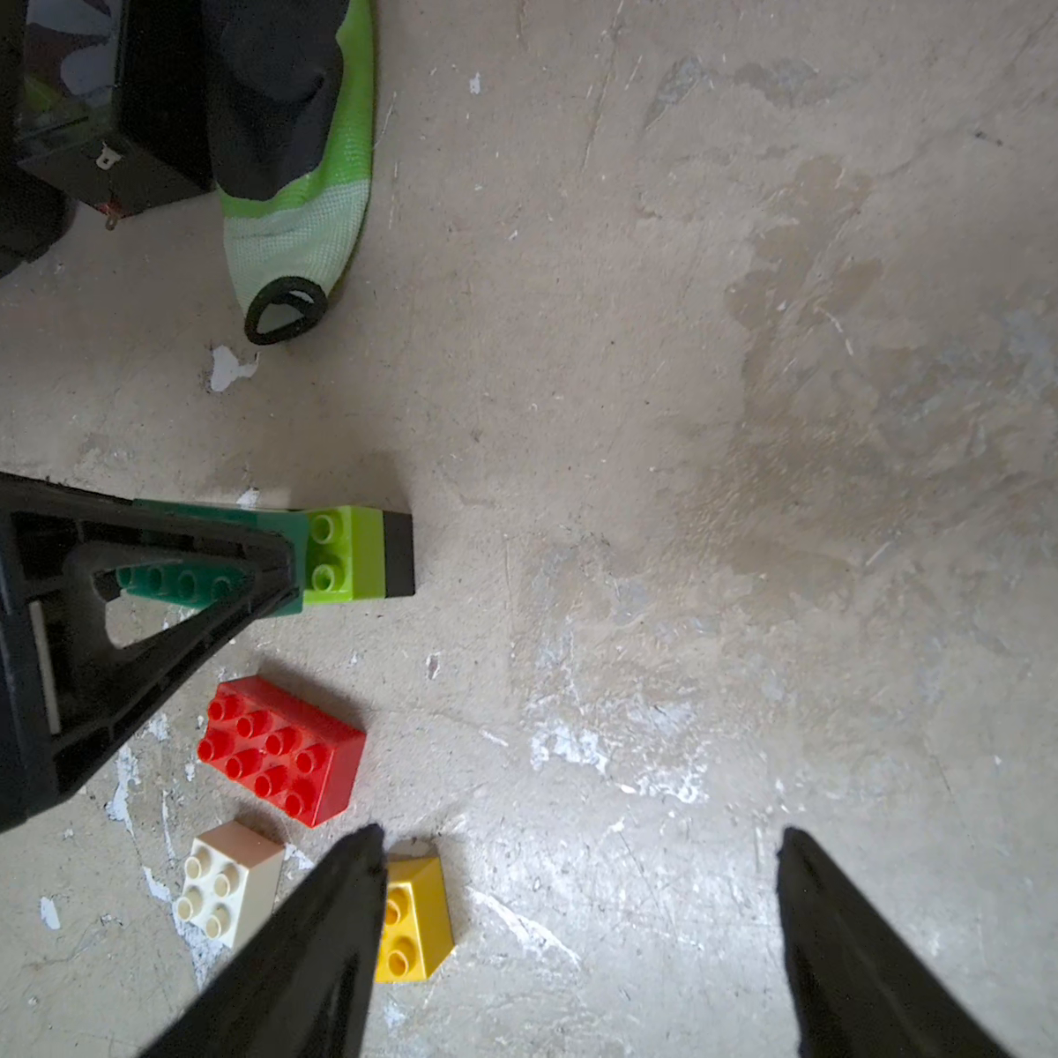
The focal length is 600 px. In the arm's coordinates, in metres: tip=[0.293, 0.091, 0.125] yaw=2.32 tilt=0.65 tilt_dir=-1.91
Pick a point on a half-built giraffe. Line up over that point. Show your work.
Half-built giraffe: pixel (349, 558)
Spot straight below the gripper: (685, 721)
Offset right in the image ≈ -0.110 m
Offset up in the image ≈ 0.050 m
Image right, in the arm's axes = (cos(yaw), sin(yaw)) = (cos(2.32), sin(2.32)) = (-0.681, 0.732)
Image up, in the arm's axes = (-sin(yaw), cos(yaw)) = (-0.732, -0.681)
Move = offset right × image right + offset up × image up = -0.110 × (-0.681, 0.732) + 0.050 × (-0.732, -0.681) = (0.038, -0.115) m
Goal = tip + move = (0.293, 0.091) + (0.038, -0.115) = (0.331, -0.024) m
Distance to move = √(0.038² + (-0.115)²) = 0.121 m
Lined up before moving (within 0.02 m)? 0.121 ≥ 0.02, so no
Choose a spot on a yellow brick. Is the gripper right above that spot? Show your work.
Yellow brick: pixel (417, 915)
Spot straight below the gripper: (685, 721)
Offset right in the image ≈ -0.093 m
Offset up in the image ≈ -0.068 m
Image right, in the arm's axes = (cos(yaw), sin(yaw)) = (cos(2.32), sin(2.32)) = (-0.681, 0.732)
Image up, in the arm's axes = (-sin(yaw), cos(yaw)) = (-0.732, -0.681)
Move = offset right × image right + offset up × image up = -0.093 × (-0.681, 0.732) + (-0.068) × (-0.732, -0.681) = (0.113, -0.022) m
Goal = tip + move = (0.293, 0.091) + (0.113, -0.022) = (0.406, 0.069) m
Distance to move = √(0.113² + (-0.022)²) = 0.115 m
Lined up (within 0.02 m)? 0.115 ≥ 0.02, so no
